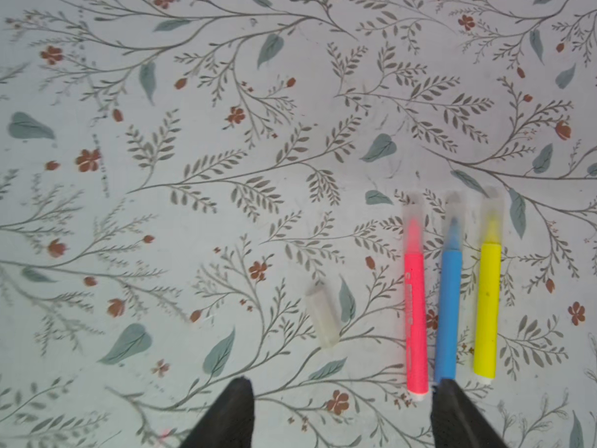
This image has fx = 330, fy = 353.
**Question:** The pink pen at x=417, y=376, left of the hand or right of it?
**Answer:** Right!

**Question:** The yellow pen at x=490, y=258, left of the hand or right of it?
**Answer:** Right!

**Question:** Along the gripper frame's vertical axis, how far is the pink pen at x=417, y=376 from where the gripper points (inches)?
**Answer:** Move 4.8in down.

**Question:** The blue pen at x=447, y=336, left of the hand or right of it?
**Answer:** Right!

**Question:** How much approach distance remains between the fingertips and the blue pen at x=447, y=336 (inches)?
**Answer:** It's 4.6in.

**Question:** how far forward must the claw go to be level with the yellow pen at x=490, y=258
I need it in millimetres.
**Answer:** 153mm ahead.

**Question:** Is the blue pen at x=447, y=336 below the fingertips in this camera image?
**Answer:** No.

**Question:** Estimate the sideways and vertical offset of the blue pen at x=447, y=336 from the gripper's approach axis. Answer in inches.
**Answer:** You'd move 3.1in right and 4.0in down.

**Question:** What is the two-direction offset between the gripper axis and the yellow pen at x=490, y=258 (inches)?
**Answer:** Go 4.6in right and 2.5in down.

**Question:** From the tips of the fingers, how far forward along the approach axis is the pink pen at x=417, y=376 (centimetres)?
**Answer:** About 10.0cm along the axis.

